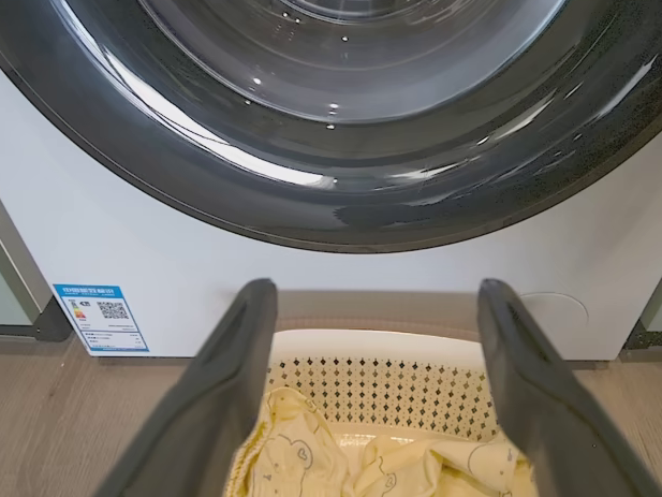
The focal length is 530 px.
Please report the distance between the lens and the spot at column 396, row 233. In centimetres, please. No need to be exact. Answer: 41
At what distance from the camera does the blue energy sticker at column 101, row 318 appear? In centimetres, please. No need to be exact. Answer: 58
What's the distance from my viewpoint to the basket at column 384, row 368? In centimetres, please. No need to be exact. Answer: 51
Tell me how far into the scene the washing machine door at column 363, row 213 sits, measured from the camera. In centimetres, please. No need to be exact. Answer: 40
Along the viewing direction, how far away is the spot at column 549, row 118? In centimetres, please. No need to be exact. Answer: 34
